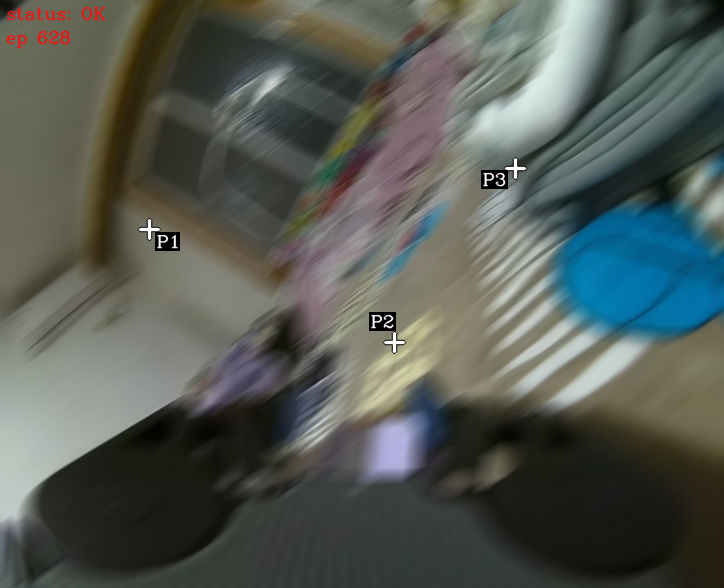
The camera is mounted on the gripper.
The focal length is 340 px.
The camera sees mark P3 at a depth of 0.2 metres.
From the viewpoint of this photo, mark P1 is 2.1 metres away.
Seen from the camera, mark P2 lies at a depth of 0.4 metres.
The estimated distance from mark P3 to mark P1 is 2.6 metres.
